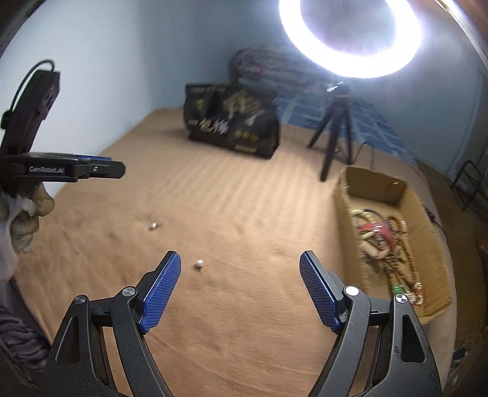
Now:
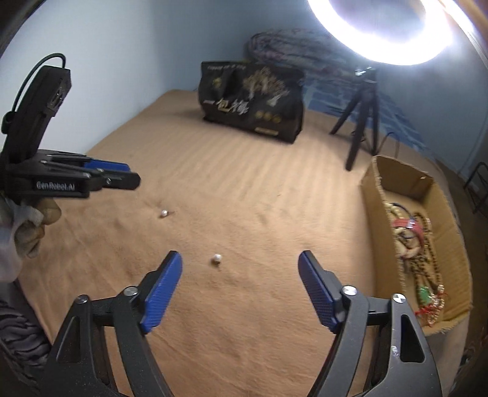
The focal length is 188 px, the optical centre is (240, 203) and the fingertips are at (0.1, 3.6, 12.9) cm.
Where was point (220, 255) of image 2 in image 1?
[202, 261]
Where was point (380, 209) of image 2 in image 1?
[345, 216]
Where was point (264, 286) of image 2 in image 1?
[240, 287]
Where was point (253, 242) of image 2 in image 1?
[230, 249]
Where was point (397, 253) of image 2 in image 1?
[362, 256]
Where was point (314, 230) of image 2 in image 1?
[287, 237]
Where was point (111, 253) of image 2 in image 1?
[107, 261]
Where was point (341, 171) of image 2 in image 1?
[315, 182]
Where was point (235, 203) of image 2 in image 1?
[215, 216]
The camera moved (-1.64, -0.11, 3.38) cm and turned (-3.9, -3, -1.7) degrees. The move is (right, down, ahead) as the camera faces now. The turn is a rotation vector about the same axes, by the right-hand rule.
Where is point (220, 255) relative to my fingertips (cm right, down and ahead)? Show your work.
Same point in image 1: (202, 261)
Lens distortion: small
Without the rotation = (202, 261) rotated by (3.9, 3, 1.7) degrees = (211, 246)
Parallax in x = 211 - 220 = -9 px, too small to triangulate
Depth by eye ≈ 20.3 cm
Right of the camera ≈ -2.2 cm
Down from the camera ≈ 5.9 cm
From the fingertips = (right, down, depth) - fingertips = (-2.2, 5.9, 20.3) - (0.1, 3.6, 12.9) = (-2.3, 2.3, 7.4) cm
If I closed now, would that point be between the fingertips? no
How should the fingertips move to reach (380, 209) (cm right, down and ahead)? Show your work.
Same point in image 1: (345, 216)
Lens distortion: too large to triangulate
Depth by eye ≈ 18.3 cm
Right of the camera ≈ 17.2 cm
Down from the camera ≈ 0.8 cm
From the fingertips = (right, down, depth) - fingertips = (17.2, 0.8, 18.3) - (0.1, 3.6, 12.9) = (17.1, -2.8, 5.4) cm
If I closed now, would that point be between the fingertips? no
